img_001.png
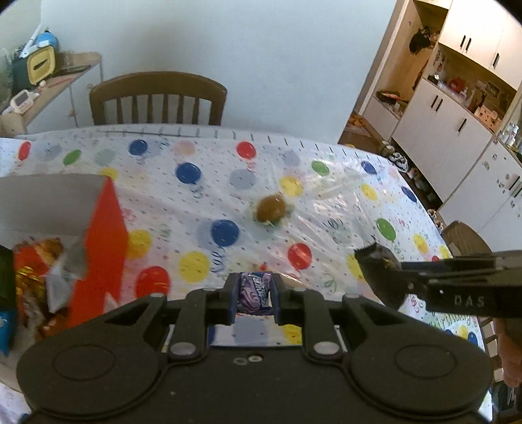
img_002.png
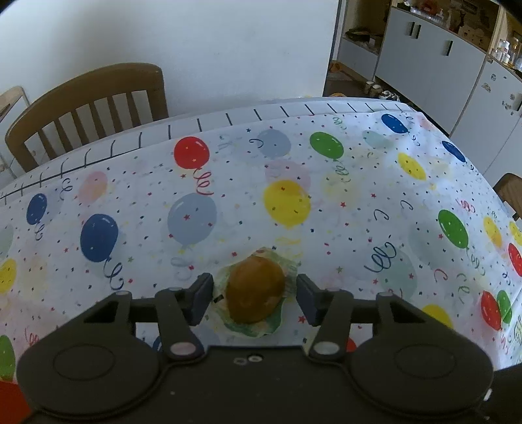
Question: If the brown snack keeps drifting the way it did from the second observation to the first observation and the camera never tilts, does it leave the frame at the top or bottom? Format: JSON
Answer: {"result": "top"}

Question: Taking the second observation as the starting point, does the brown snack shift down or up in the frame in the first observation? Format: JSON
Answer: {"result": "up"}

